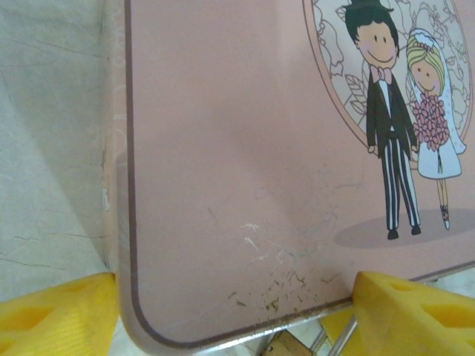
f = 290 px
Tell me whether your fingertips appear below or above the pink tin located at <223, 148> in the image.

Below.

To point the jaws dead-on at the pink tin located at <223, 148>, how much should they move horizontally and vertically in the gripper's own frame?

0.1 in left, 1.7 in up.

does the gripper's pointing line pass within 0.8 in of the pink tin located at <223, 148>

No.

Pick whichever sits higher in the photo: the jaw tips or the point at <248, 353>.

The jaw tips.

